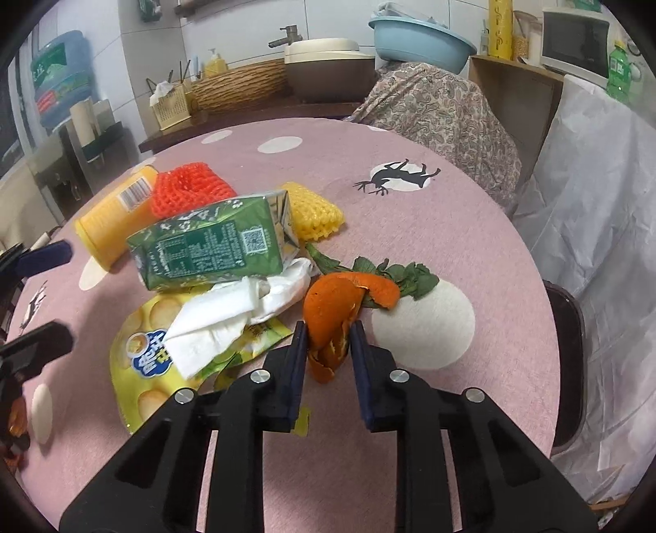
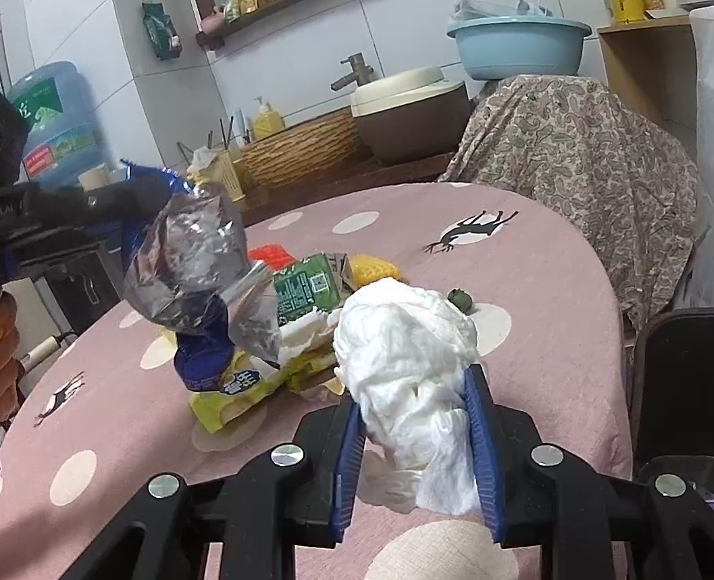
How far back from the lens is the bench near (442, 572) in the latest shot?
The bench near (442, 572) in the latest shot sits about 15.0 cm away.
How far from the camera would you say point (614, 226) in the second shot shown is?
77.0 cm or so.
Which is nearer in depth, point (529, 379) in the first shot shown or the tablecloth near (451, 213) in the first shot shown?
I'd say point (529, 379) in the first shot shown.
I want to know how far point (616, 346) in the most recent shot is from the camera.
It's roughly 22.1 cm from the lens.
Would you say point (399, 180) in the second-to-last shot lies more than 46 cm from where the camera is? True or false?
false
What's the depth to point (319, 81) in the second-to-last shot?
The depth is 51.4 cm.
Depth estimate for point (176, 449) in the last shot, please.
Roughly 29.0 cm.
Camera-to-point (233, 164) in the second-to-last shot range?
About 32.6 cm from the camera.
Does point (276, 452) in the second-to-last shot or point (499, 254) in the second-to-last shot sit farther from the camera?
I'd go with point (499, 254) in the second-to-last shot.
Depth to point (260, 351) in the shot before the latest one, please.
That's 13.4 cm.
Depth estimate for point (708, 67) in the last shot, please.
It's about 39.6 cm away.
